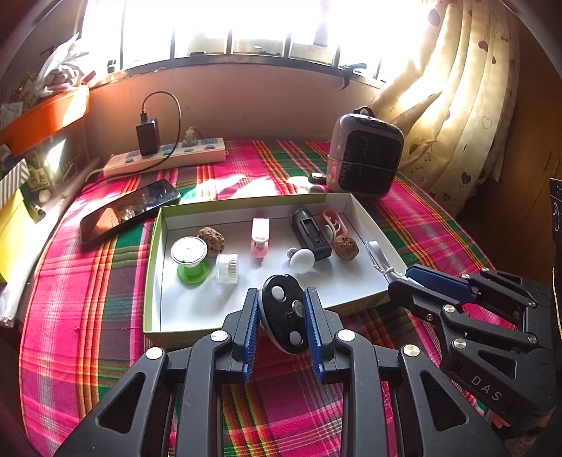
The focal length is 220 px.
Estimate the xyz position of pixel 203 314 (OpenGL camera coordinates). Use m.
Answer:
(-0.067, -0.065, -0.171)

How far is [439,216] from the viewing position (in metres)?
0.355

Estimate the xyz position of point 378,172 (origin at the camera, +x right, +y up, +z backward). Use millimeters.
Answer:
(150, 103, -299)

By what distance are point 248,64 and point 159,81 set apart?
21.5 centimetres

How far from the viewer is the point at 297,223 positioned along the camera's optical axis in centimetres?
24.4

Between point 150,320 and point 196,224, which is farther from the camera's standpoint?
point 196,224

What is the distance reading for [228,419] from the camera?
113 mm

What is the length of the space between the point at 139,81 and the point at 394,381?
628 mm

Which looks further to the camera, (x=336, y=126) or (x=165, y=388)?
(x=336, y=126)

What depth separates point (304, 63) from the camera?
400 millimetres

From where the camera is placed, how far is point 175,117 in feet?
1.379

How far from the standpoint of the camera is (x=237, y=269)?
188 mm

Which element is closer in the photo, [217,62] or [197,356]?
[197,356]

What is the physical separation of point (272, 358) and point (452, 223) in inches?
17.02

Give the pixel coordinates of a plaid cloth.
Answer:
(87, 317)

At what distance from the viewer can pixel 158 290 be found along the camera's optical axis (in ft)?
0.557

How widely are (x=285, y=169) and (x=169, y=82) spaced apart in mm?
361

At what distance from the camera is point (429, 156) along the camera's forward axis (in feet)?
1.943
